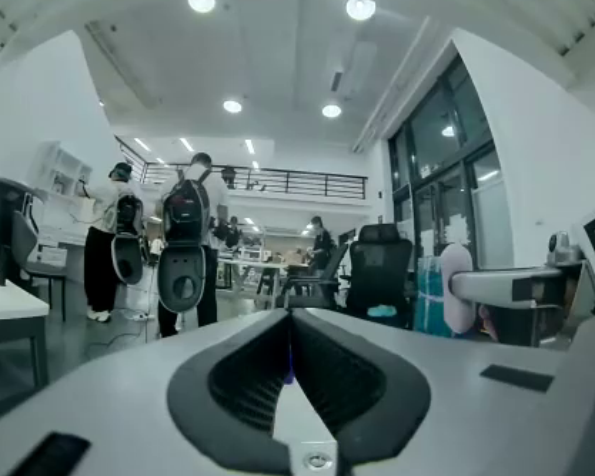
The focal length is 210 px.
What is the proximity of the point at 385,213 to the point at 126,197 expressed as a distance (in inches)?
213.97

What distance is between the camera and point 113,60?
3.188m

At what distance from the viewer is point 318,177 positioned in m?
6.497

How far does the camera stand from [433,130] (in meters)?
3.695

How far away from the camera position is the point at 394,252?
5.275 feet

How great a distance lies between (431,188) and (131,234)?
15.878ft

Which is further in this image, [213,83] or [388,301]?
[213,83]

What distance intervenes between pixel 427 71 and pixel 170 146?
7.865 metres

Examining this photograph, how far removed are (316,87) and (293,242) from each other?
461.0cm

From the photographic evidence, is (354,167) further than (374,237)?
Yes

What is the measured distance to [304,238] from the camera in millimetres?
6841

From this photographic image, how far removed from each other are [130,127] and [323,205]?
722.0cm

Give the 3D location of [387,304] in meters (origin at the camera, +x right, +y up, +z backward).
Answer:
(0.655, -0.496, -1.521)

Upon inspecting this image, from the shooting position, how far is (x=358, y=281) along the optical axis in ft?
5.581

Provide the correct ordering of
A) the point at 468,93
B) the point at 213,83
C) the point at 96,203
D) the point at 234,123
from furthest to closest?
the point at 234,123 → the point at 213,83 → the point at 468,93 → the point at 96,203

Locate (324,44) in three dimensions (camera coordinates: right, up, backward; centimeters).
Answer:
(63.6, 405.4, -344.9)

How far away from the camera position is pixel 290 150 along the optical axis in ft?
21.303

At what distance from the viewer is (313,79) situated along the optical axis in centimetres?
443.1

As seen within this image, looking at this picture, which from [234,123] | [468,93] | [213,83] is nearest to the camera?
[468,93]

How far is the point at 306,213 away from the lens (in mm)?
6207

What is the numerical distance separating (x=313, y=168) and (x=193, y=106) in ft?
13.934

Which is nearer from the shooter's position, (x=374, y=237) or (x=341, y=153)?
(x=374, y=237)

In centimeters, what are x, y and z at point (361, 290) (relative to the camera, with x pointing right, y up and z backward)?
(50.2, -41.5, -166.7)
